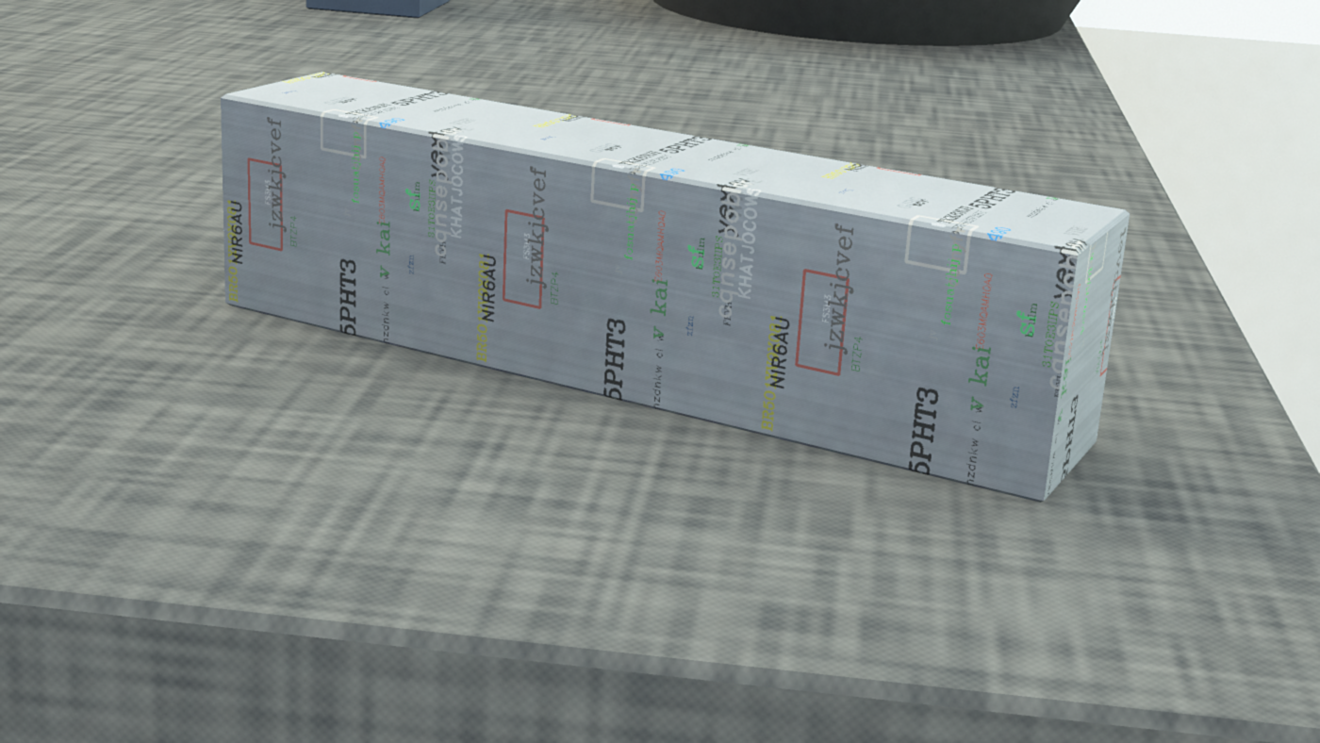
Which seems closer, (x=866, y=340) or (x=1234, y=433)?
(x=866, y=340)

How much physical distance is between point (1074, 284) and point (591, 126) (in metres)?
0.12

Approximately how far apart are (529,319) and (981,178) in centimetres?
23.5

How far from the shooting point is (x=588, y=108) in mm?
639

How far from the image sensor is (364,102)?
40.5cm

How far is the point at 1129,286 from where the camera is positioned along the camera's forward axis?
1.560 ft

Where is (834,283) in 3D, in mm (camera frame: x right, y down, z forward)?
(32, -16, 348)

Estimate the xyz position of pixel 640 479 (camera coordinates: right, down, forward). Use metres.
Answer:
(-0.004, 0.020, 0.341)

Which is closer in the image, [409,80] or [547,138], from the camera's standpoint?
[547,138]

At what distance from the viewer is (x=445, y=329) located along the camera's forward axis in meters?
0.39

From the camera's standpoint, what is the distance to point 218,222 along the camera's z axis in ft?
1.58

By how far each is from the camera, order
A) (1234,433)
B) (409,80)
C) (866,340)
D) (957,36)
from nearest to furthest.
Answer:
(866,340) < (1234,433) < (409,80) < (957,36)

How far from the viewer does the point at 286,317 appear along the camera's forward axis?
1.354ft

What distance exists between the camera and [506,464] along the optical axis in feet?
1.13

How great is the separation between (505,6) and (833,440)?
0.52 metres

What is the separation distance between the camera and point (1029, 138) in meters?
0.64

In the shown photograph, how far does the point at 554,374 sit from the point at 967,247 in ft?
0.31
